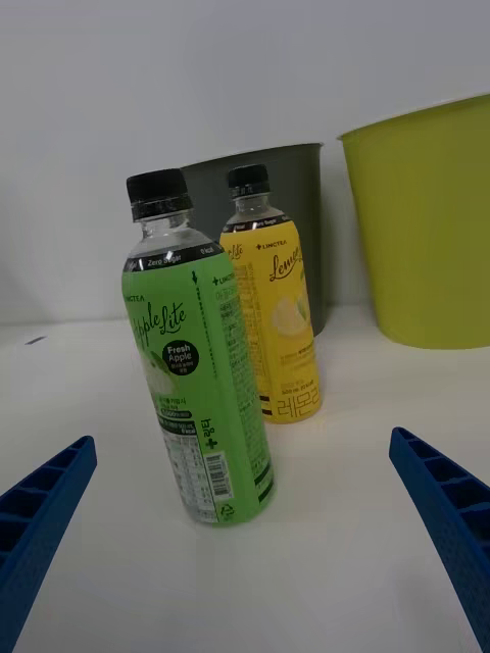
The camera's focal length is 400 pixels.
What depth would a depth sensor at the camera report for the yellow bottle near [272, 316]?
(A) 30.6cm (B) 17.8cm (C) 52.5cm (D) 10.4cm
(A) 30.6cm

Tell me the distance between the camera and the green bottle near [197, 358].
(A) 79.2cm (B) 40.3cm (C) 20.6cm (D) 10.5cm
(C) 20.6cm

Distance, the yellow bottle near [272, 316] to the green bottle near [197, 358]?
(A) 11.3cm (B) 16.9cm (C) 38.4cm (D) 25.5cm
(A) 11.3cm

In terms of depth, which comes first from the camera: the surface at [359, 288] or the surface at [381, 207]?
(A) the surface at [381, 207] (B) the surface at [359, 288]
(A) the surface at [381, 207]

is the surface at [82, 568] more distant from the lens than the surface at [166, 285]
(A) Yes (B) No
(A) Yes

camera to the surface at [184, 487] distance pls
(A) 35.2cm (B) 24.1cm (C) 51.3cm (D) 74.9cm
(B) 24.1cm

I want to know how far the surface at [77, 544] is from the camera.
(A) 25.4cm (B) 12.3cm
(A) 25.4cm

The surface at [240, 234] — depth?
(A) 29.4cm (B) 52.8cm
(A) 29.4cm

